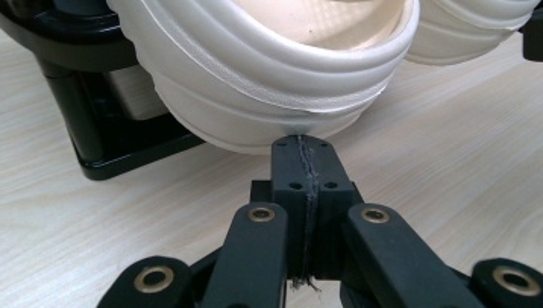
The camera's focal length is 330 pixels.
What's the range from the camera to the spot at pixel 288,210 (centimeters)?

8.0

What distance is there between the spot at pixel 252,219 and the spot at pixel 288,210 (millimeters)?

12

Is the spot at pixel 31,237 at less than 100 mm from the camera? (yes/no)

no

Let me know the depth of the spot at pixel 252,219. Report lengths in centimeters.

7.1

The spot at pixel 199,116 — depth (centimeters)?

10.4

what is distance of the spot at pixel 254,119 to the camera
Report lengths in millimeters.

100

